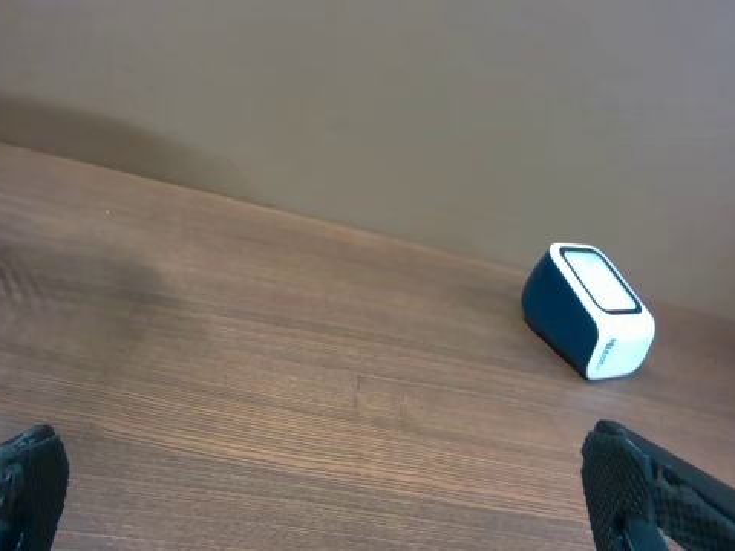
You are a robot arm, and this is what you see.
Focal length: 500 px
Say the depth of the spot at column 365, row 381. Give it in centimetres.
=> 39.0 centimetres
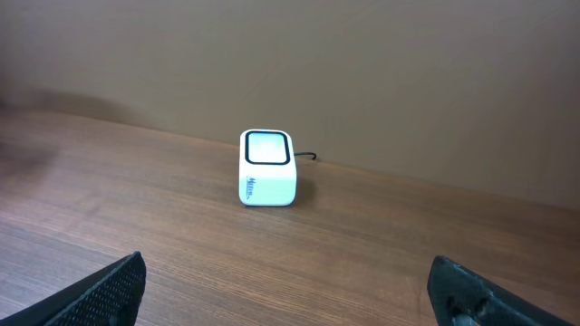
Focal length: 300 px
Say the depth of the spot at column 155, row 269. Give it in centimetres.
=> 33.5 centimetres
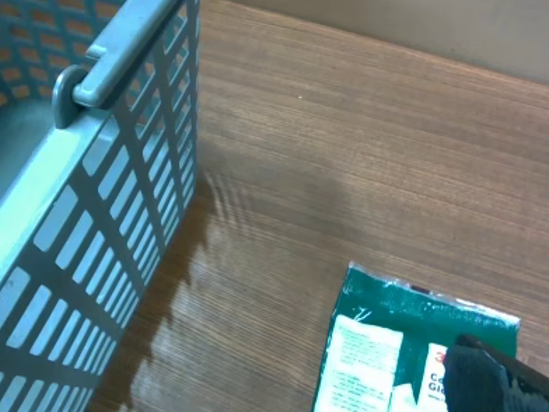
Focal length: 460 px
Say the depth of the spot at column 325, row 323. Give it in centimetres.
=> 38.7 centimetres
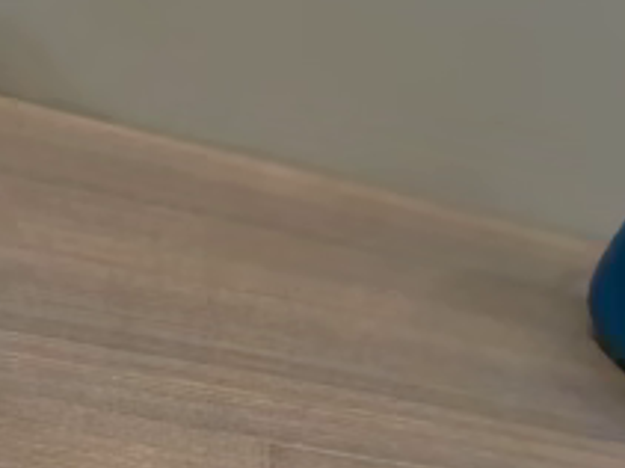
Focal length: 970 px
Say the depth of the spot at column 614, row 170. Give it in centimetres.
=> 67.2 centimetres
